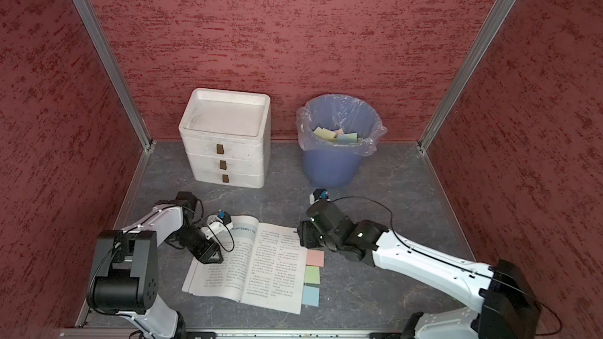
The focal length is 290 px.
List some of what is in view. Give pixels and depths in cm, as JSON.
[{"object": "open illustrated book", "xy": [263, 265], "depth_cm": 88.5}, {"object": "green sticky note", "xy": [312, 275], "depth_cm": 87.8}, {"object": "blue plastic trash bin", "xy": [335, 145], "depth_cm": 84.6}, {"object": "white three-drawer storage box", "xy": [227, 142], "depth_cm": 91.1}]
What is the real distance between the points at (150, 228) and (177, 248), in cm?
28.7
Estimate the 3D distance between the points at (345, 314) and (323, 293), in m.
0.078
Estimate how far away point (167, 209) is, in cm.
64.8
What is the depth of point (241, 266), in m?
0.860
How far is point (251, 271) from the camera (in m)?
0.876
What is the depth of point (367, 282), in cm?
86.9
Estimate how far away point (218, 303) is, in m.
0.826
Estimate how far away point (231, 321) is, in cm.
79.7
